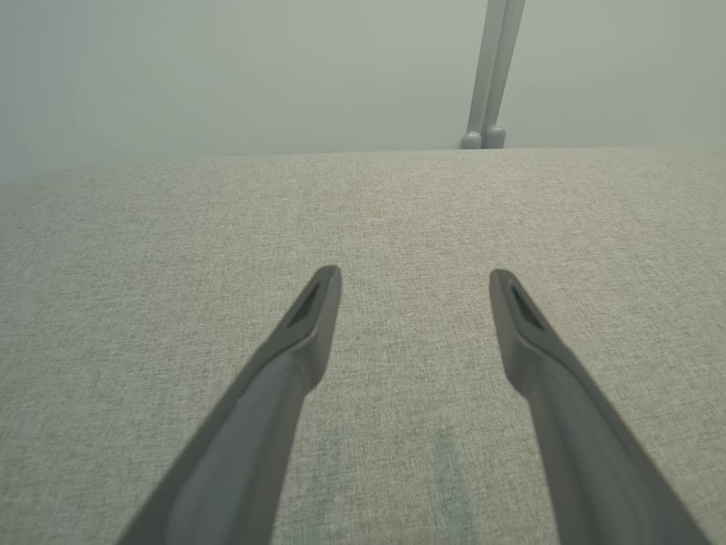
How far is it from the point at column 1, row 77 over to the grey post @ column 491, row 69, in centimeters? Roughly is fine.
70

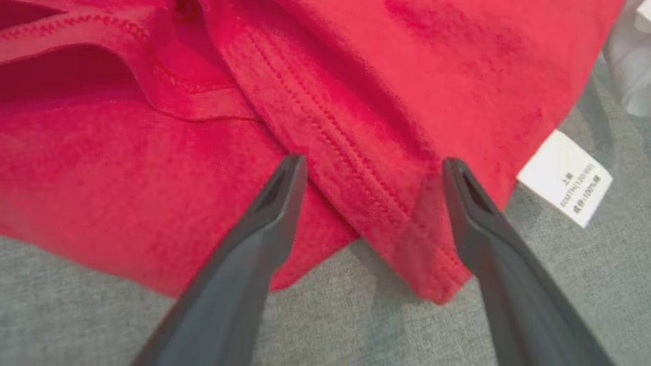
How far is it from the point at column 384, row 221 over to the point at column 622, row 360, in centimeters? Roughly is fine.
14

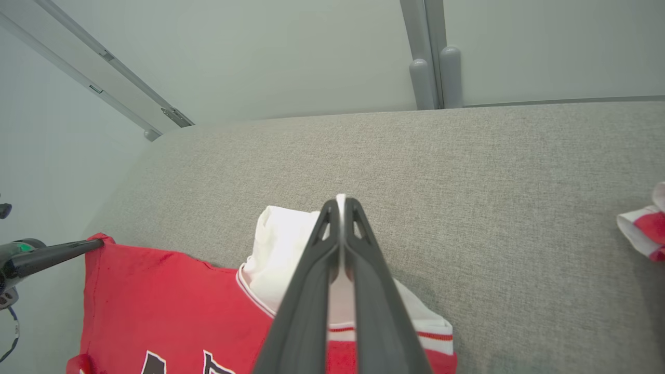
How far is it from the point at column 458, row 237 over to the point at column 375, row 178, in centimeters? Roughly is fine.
9

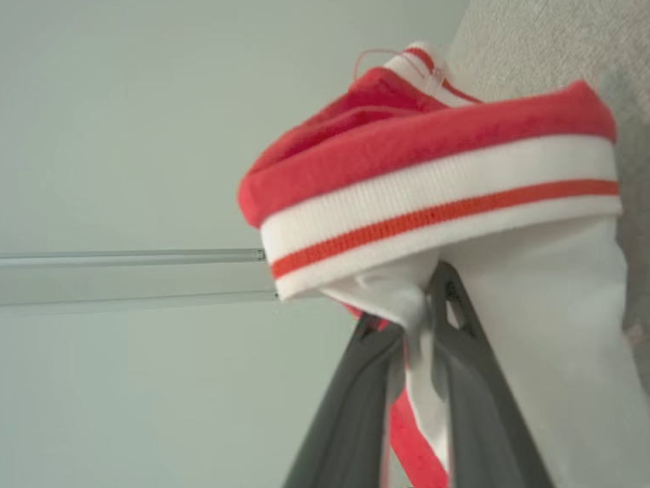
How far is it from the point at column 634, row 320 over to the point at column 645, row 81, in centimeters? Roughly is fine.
8

